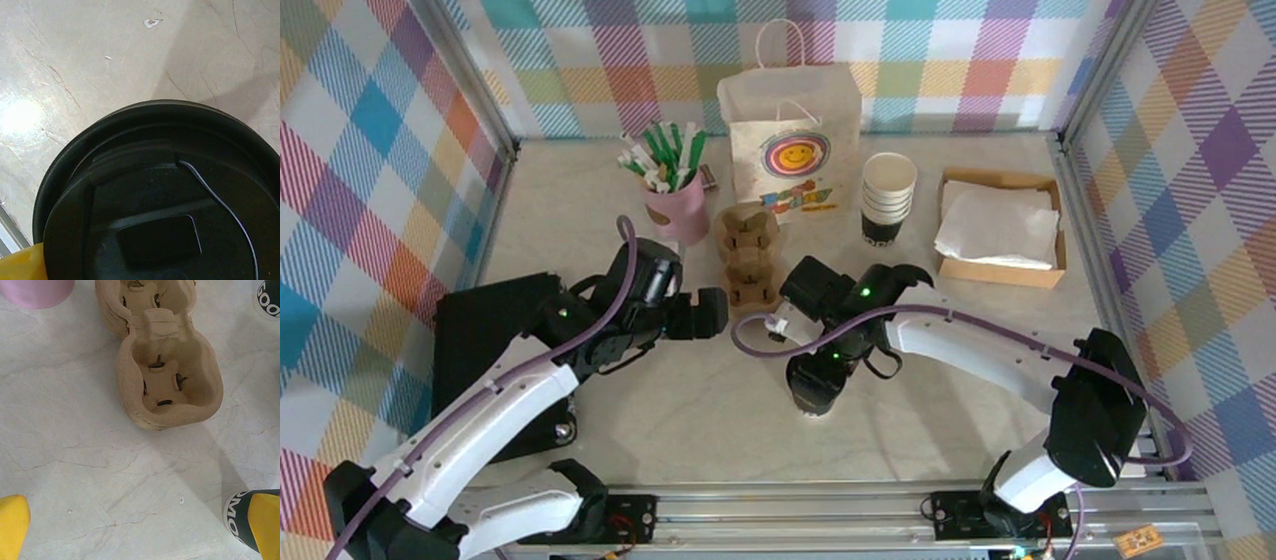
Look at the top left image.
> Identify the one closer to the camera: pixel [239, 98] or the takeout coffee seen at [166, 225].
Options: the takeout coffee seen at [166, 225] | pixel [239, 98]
the takeout coffee seen at [166, 225]
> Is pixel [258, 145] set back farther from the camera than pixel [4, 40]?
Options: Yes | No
No
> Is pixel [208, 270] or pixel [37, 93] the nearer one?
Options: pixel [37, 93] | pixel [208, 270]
pixel [208, 270]
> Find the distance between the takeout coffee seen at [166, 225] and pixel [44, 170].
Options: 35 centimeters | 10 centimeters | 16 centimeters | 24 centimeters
16 centimeters
